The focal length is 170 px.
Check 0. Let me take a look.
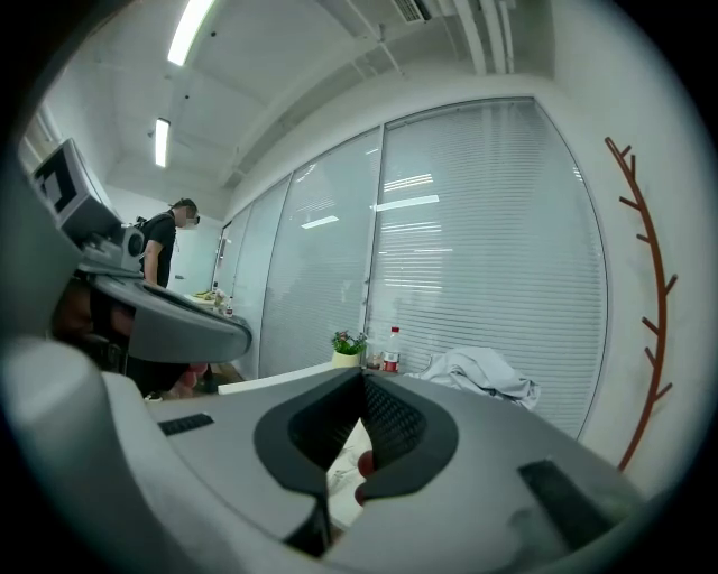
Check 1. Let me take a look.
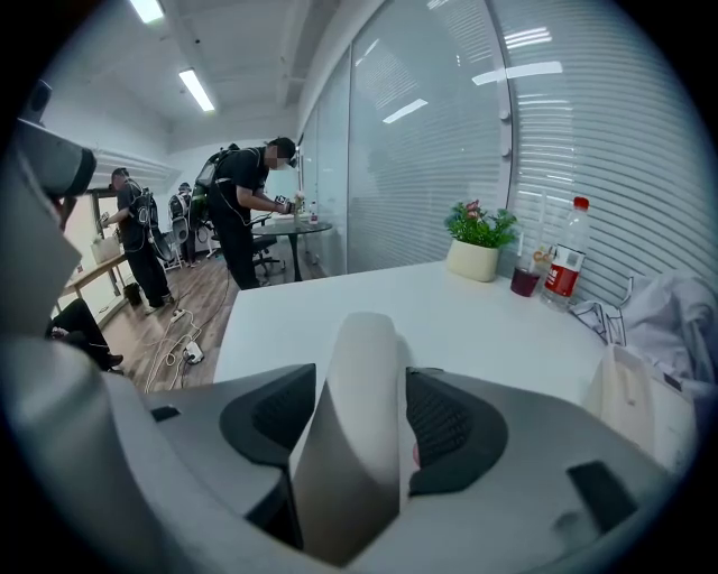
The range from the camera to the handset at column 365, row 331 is 12 centimetres.
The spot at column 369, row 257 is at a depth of 111 centimetres.
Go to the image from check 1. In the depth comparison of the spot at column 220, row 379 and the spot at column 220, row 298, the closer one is the spot at column 220, row 379.
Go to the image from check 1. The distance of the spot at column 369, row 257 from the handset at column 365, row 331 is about 101 centimetres.
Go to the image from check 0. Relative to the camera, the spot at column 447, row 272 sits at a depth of 66 centimetres.
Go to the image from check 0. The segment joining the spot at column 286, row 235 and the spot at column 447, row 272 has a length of 131 centimetres.
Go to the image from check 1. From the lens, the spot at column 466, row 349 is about 17 centimetres away.
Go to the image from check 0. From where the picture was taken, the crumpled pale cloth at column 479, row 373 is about 40 centimetres away.
